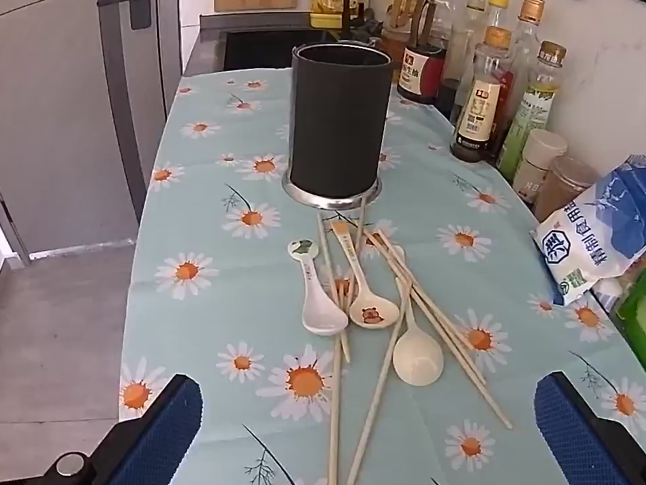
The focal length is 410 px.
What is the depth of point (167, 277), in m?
0.358
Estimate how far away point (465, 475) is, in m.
0.265
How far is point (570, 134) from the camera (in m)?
0.500
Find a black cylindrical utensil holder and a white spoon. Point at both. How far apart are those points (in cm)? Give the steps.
Black cylindrical utensil holder: at (342, 82), depth ~ 36.7 cm
White spoon: at (323, 318), depth ~ 34.5 cm
Offset in the image plane ~ 21.8 cm
Depth offset = 36.7 - 34.5 = 2.2 cm
Straight-line distance = sqrt(offset in the image plane**2 + depth offset**2) = sqrt(21.8**2 + 2.2**2) = 21.9 cm
